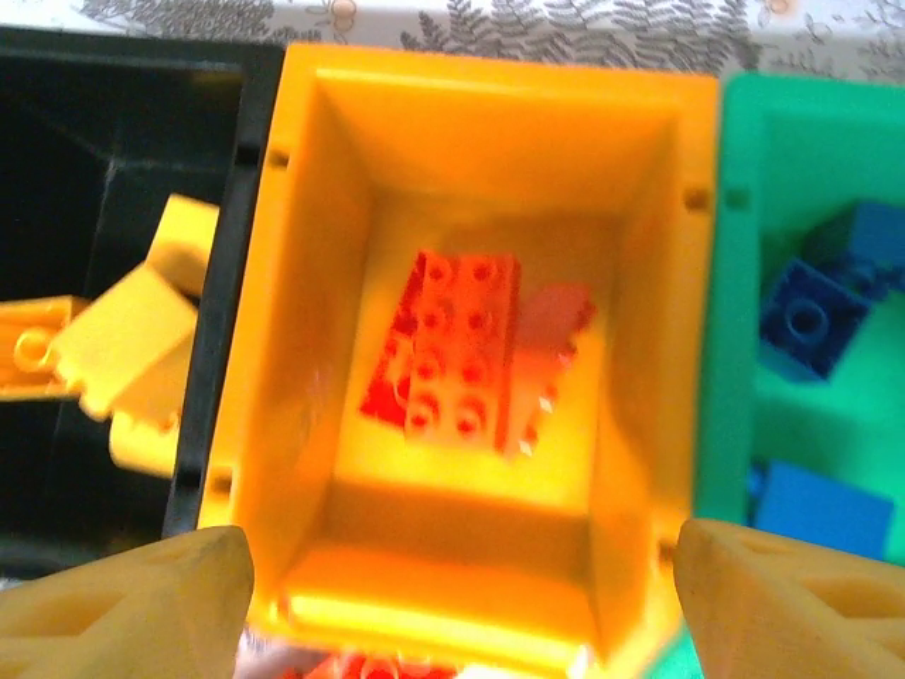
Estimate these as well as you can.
- The blue lego near [812, 317] is the destination. Which way should the orange-yellow bin near [447, 555] be pushed: left or right?
- Right.
- To get to the orange-yellow bin near [447, 555], what vertical direction in the photo does the blue lego near [812, 317] need to move in?
- Down.
- would the gripper's fingertips end up beyond the blue lego near [812, 317] after going 6.8 cm forward?
- No.
